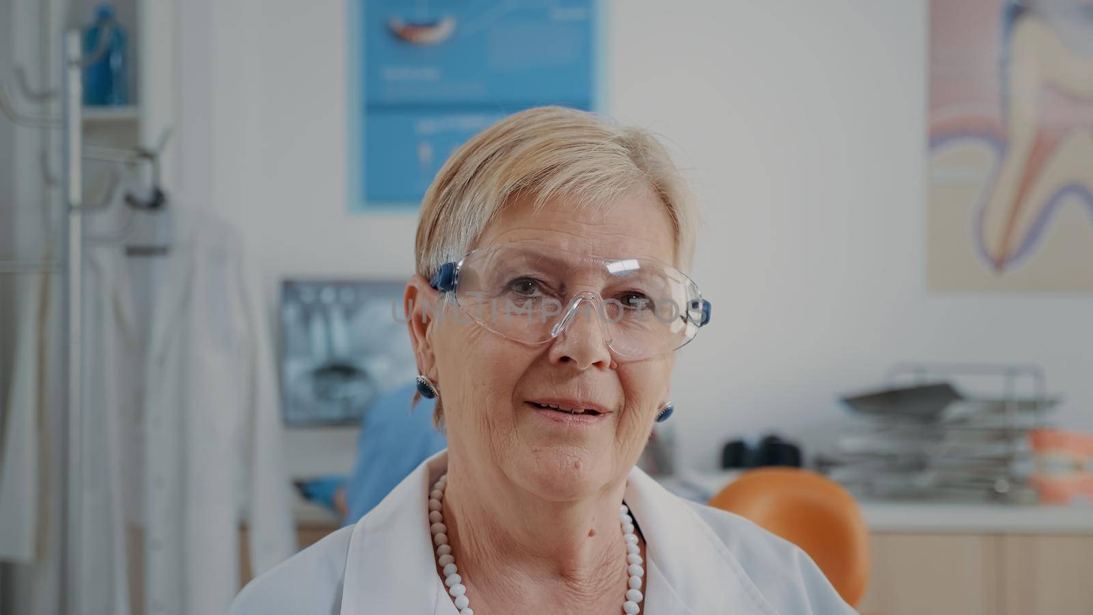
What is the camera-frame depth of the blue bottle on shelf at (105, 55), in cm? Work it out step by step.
Edges: (106, 3), (105, 106)
Physical size parallel to the image plane ≈ 30.5 cm
Size in pixels = √((106 - 105)² + (106 - 3)²) = 103 px
Focal length ≈ 850 px
Distance = focal length × physical size / size in pixels = 850 × 30.5 / 103 = 251.7 cm
